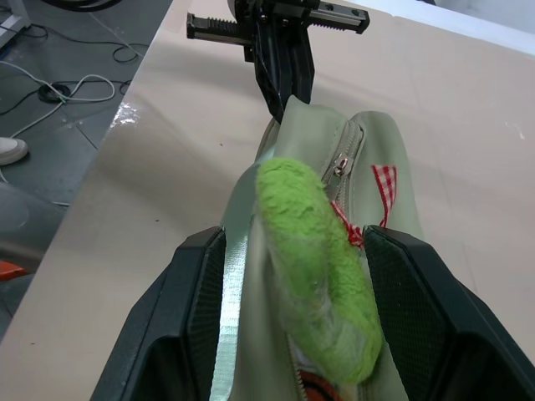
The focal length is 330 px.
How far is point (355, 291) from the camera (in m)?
0.102
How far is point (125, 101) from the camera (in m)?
0.357
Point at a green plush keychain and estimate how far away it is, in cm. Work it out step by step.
Location: (329, 317)
Edge pixels: (294, 160), (344, 383)
Span in pixels = √((344 − 294)² + (383 − 160)²) = 229 px
Actual span ≈ 6.7 cm
Distance from the camera = focal length × actual span ÷ span in pixels = 330 × 6.7 ÷ 229 = 9.7 cm
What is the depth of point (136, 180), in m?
0.305
